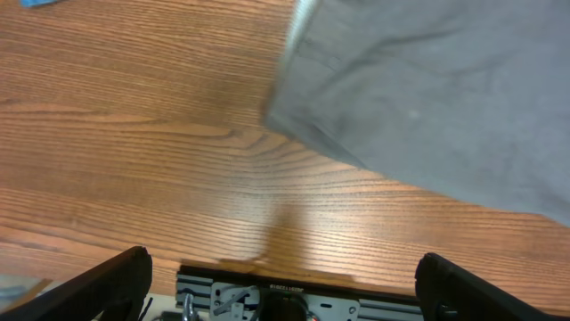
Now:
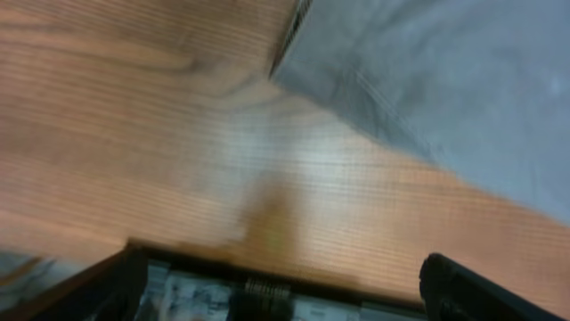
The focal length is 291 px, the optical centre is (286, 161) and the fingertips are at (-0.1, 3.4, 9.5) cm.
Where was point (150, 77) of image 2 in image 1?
[206, 142]
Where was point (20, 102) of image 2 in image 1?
[129, 165]
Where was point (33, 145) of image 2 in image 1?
[129, 193]
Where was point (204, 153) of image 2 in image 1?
[237, 186]
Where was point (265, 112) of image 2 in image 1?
[274, 155]
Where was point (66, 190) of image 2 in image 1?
[144, 225]
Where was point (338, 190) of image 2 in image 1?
[332, 203]
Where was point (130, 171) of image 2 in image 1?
[189, 205]
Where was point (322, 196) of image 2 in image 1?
[320, 209]
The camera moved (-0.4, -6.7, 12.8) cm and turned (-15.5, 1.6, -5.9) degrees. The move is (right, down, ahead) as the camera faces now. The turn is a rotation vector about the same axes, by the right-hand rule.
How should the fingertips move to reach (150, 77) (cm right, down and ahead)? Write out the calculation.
In image 1: (206, 142)
Lens distortion: small
With the camera's turn undone = (206, 142) rotated by (15.5, -1.6, 5.9) degrees = (199, 50)
Shift in x = 199 - 150 = 49 px
Pixels from centre = 199 - 286 = -87 px
Depth = (focal length · move right - pixels from centre · move ahead) / shift = (291 · (-0.4) - (-87) · 12.8) / 49 = (-116.4 - (-1113.6)) / 49 = 997.2 / 49 = 20.4 cm
Right of the camera = (x - centre x) · depth / focal length = (150 - 286) · 20.4 / 291 = -9.5 cm
Down from the camera = (y - centre y) · depth / focal length = (77 - 161) · 20.4 / 291 = -5.9 cm
Offset = (right, down, depth) - fingertips = (-9.5, -5.9, 20.4) - (-0.1, 3.4, 9.5) = (-9.4, -9.3, 10.9) cm
Between the fingers? no
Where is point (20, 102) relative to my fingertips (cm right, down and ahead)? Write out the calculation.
In image 1: (129, 165)
Lens distortion: small
With the camera's turn undone = (129, 165) rotated by (15.5, -1.6, 5.9) degrees = (116, 66)
Shift in x = 116 - 20 = 96 px
Pixels from centre = 116 - 286 = -170 px
Depth = (focal length · move right - pixels from centre · move ahead) / shift = (291 · (-0.4) - (-170) · 12.8) / 96 = (-116.4 - (-2176)) / 96 = 2059.6 / 96 = 21.5 cm
Right of the camera ≈ -19.9 cm
Down from the camera ≈ -4.4 cm
Offset = (right, down, depth) - fingertips = (-19.9, -4.4, 21.5) - (-0.1, 3.4, 9.5) = (-19.8, -7.8, 12.0) cm
Between the fingers? no
